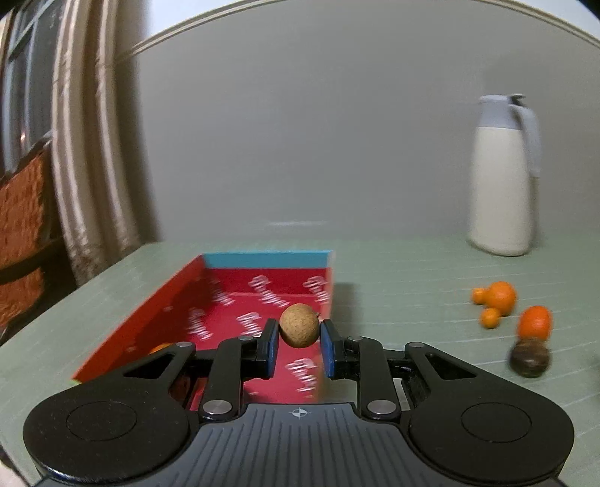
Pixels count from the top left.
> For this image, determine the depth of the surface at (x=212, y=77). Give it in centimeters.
about 50 centimeters
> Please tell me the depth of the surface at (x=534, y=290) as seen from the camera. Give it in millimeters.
about 280 millimeters
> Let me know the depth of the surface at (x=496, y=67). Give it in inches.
about 14 inches
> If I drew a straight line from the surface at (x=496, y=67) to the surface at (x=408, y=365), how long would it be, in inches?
about 24 inches
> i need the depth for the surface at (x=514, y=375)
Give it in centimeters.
about 18 centimeters
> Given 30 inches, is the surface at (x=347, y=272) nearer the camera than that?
yes
